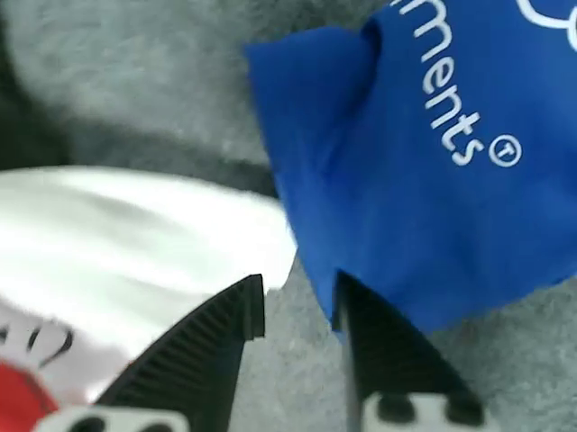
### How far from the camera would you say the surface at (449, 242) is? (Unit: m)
0.170

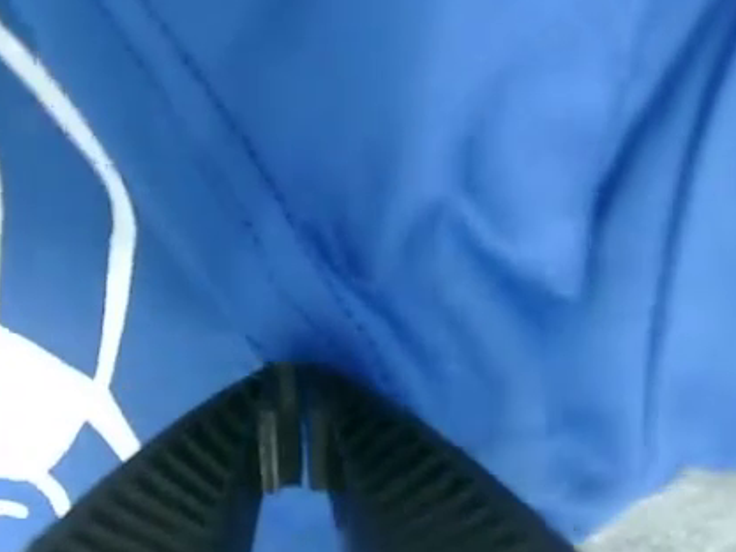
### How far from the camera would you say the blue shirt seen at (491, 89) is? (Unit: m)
0.111

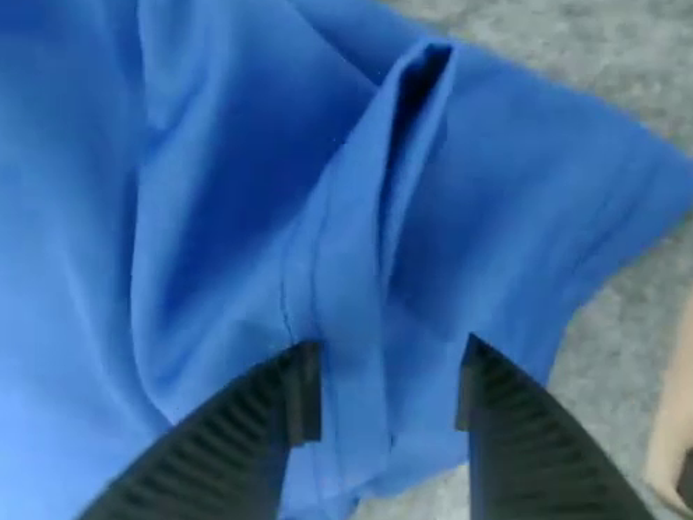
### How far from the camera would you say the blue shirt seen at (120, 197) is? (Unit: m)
0.134

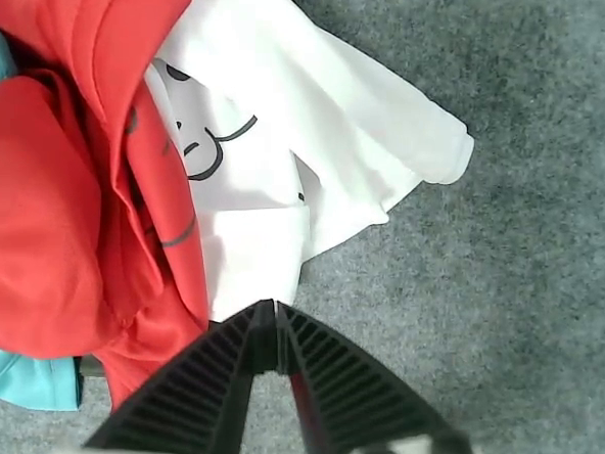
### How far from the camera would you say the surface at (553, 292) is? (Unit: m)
0.240

